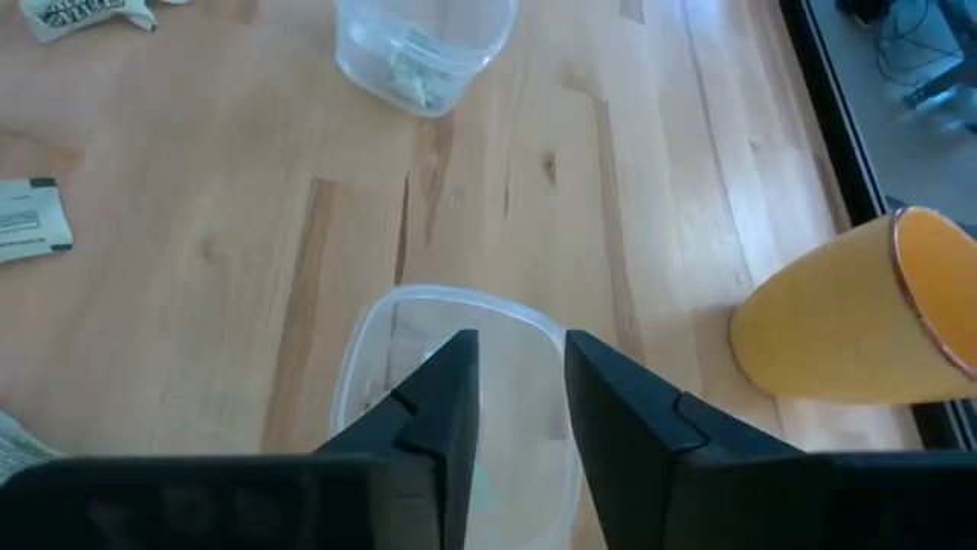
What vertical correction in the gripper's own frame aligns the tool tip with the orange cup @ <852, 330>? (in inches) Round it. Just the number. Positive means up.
-2
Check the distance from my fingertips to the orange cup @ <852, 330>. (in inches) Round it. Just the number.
7
